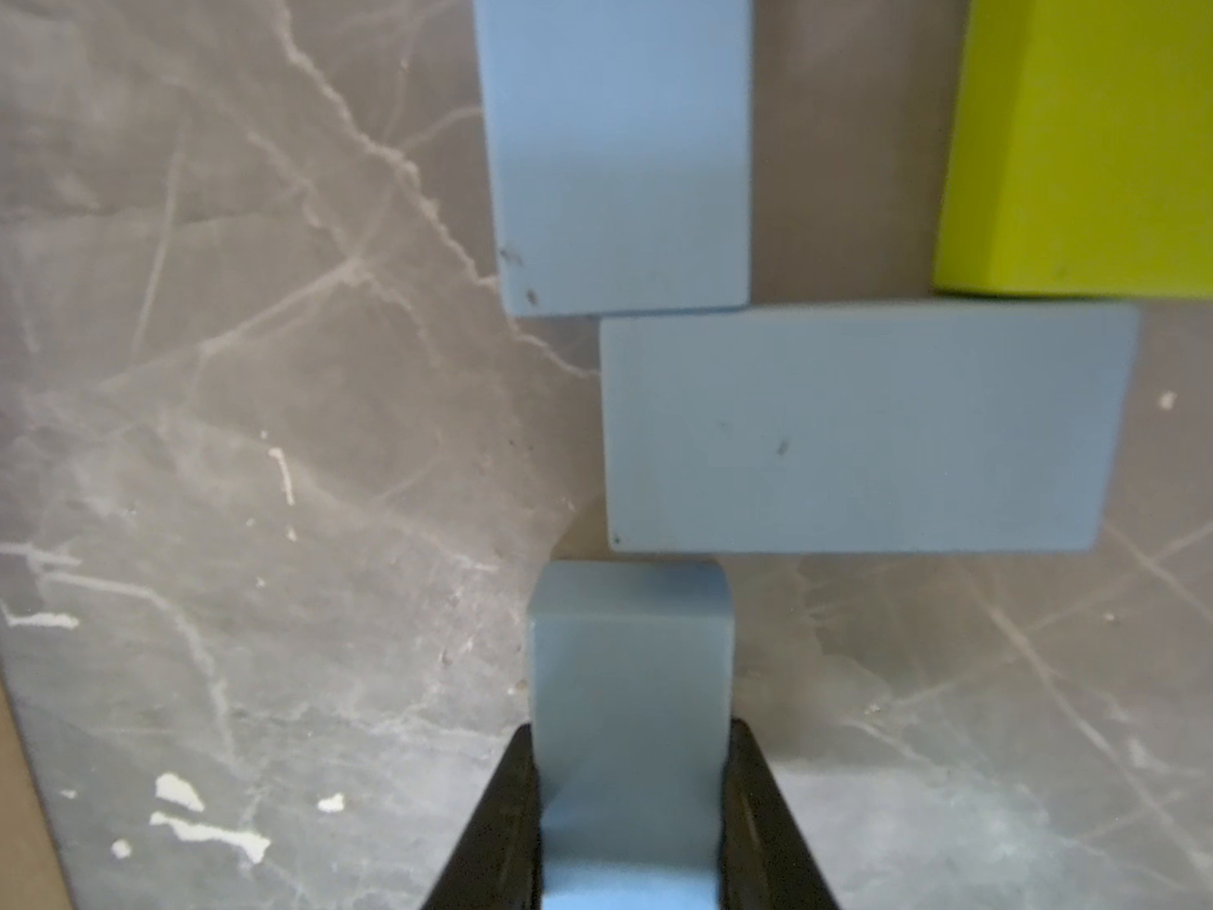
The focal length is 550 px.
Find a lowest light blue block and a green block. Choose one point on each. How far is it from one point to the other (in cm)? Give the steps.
Lowest light blue block: pixel (632, 627), depth ≈ 7.4 cm
Green block: pixel (1146, 56), depth ≈ 5.6 cm
Offset across the image ≈ 7.9 cm
Depth offset = 7.4 − 5.6 = 1.8 cm
Straight-line distance = √(offset across the image² + depth offset²) = √(7.9² + 1.8²) = 8.1 cm
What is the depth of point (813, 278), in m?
0.076
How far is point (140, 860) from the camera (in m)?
0.109
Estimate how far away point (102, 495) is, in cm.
8.8
